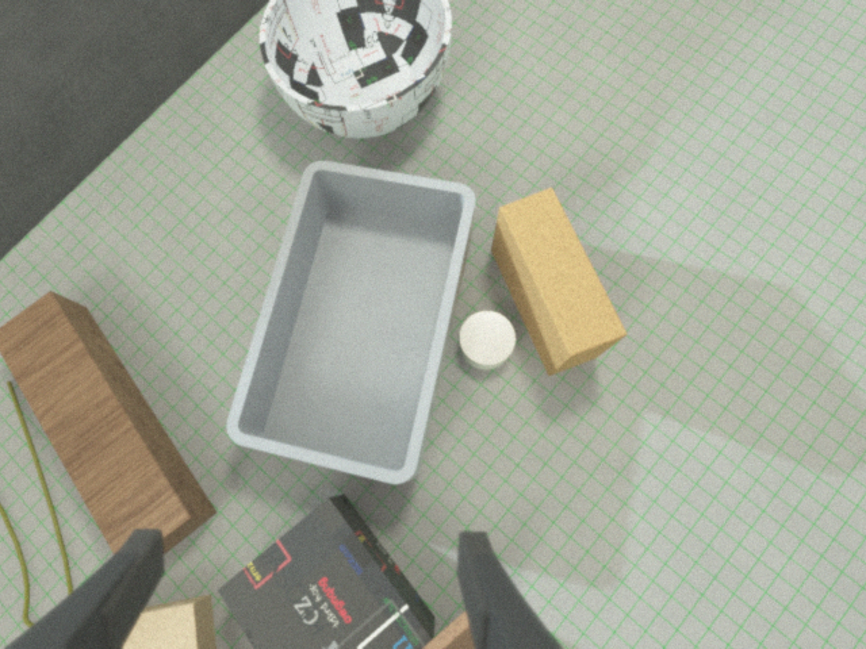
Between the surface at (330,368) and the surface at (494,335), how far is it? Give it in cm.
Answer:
13.3
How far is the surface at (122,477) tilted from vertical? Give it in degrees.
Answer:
90
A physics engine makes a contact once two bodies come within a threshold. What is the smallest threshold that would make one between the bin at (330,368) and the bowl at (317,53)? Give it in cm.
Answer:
3.5
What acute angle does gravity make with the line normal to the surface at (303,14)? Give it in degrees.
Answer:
76
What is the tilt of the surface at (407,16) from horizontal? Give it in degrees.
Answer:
65
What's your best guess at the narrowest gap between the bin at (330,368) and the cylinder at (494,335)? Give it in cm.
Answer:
0.8
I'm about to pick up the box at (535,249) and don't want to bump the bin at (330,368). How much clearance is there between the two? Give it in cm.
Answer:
1.8
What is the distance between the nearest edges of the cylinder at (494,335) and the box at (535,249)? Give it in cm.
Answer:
1.4
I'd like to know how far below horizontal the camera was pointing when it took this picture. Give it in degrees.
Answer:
75
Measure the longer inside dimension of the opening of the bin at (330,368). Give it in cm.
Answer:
20.7
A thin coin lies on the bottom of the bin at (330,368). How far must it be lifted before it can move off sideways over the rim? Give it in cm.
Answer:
5.9
